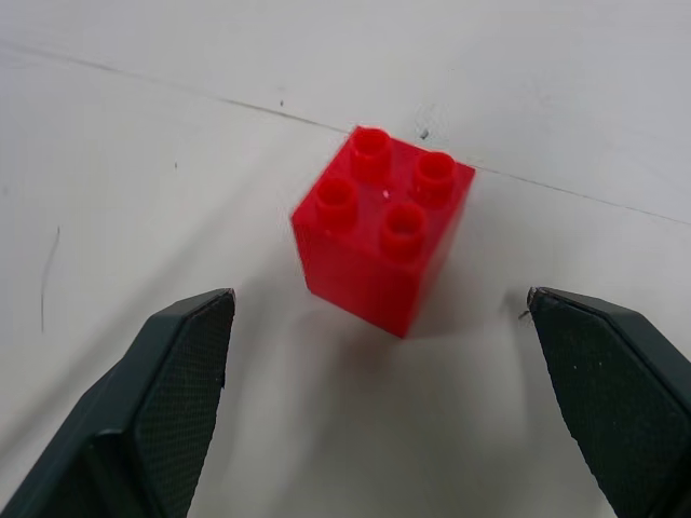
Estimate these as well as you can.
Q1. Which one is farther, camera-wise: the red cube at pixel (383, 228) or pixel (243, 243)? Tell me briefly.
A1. Pixel (243, 243), I'd say.

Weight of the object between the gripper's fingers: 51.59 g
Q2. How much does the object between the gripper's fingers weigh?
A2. It weighs 51.59 g.

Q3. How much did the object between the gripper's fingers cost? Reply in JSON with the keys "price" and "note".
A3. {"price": null, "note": "The price can't be told from the photo."}

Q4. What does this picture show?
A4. A red toy brick with four round studs on top sits on a scuffed white surface, with two dark gripper fingers in the lower corners.

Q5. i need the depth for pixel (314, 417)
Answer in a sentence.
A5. I'd estimate 4.0 in.

